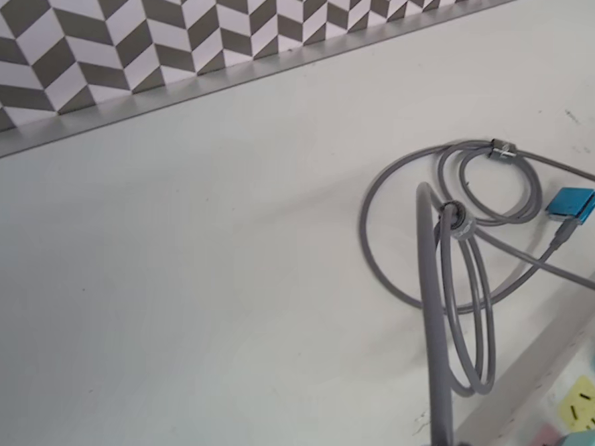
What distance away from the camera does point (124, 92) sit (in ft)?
1.35

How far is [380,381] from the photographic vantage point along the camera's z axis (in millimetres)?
299

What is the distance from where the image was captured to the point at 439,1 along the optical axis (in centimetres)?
48.6

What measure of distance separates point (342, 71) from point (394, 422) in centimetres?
30.7

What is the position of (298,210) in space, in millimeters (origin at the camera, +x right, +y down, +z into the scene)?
(5, -8, 365)

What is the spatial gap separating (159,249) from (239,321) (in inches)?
2.96

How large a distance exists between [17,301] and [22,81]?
14.3cm

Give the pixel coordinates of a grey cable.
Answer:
(436, 332)

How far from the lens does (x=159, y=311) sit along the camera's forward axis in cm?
32.6

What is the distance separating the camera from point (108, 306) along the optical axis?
0.33 meters

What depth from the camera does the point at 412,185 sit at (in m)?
0.38

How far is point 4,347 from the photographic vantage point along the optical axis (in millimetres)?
318

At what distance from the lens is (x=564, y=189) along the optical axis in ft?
1.16

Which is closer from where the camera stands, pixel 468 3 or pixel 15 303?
pixel 15 303

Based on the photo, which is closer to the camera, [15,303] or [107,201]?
[15,303]

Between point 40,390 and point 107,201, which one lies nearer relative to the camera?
point 40,390

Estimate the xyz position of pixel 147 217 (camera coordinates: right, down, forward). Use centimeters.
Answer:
(-9.9, -0.3, 36.2)

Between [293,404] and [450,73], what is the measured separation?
0.34m
